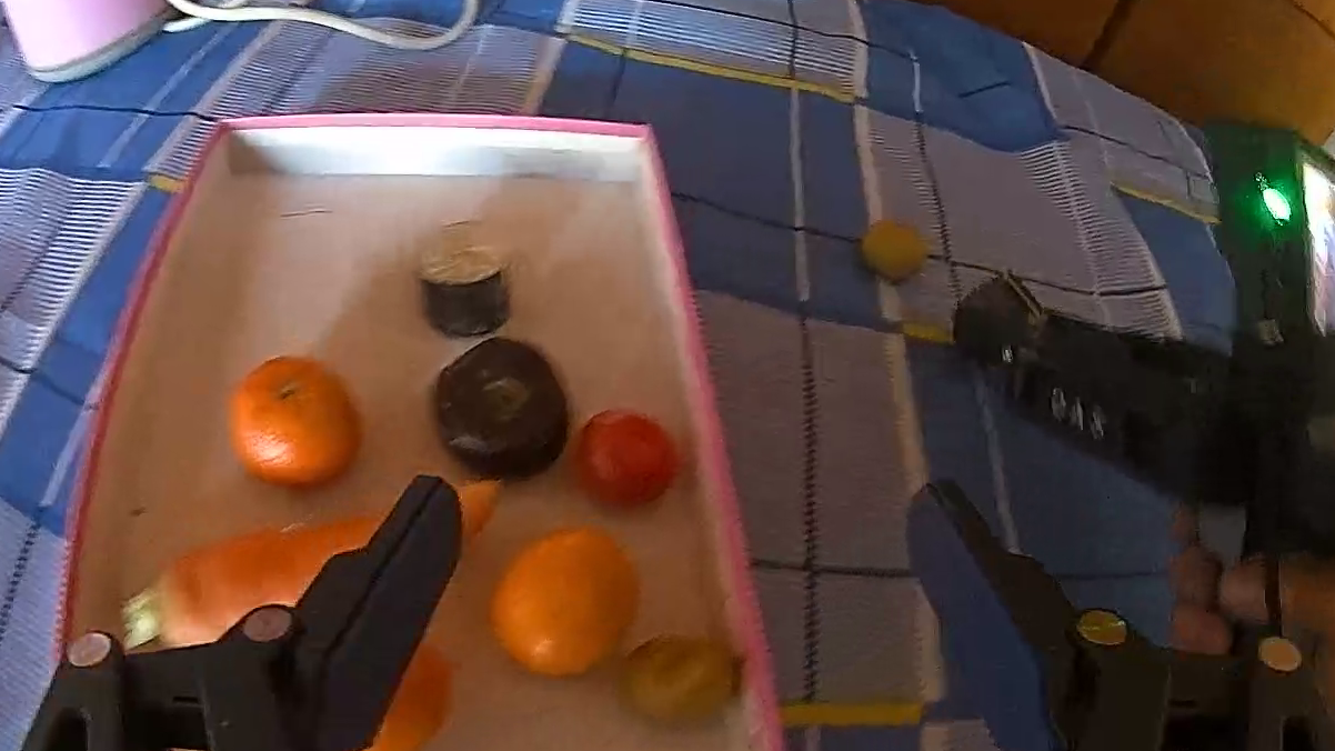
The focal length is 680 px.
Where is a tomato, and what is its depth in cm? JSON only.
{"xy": [625, 458], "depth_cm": 19.0}
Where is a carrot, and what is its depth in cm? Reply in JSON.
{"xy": [268, 569], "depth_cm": 13.8}
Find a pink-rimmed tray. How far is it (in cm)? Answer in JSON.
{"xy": [679, 303], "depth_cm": 22.4}
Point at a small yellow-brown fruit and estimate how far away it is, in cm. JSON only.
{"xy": [681, 680], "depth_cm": 15.3}
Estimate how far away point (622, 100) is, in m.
0.33
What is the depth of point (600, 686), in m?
0.16
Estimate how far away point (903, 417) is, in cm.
24.6
